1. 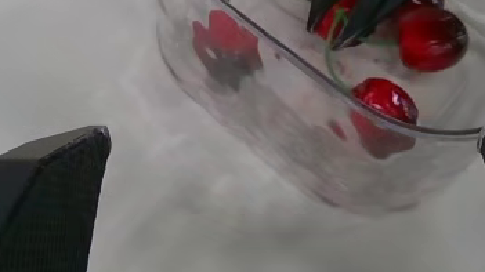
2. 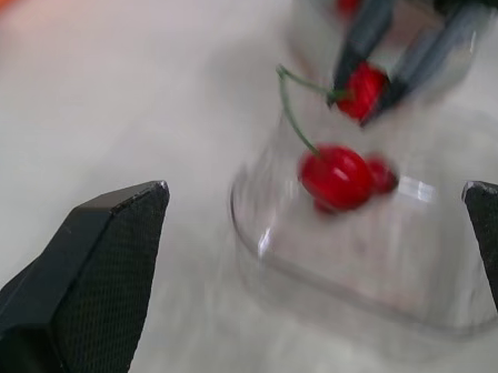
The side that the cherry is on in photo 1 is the right.
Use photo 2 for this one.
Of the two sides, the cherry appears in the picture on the right.
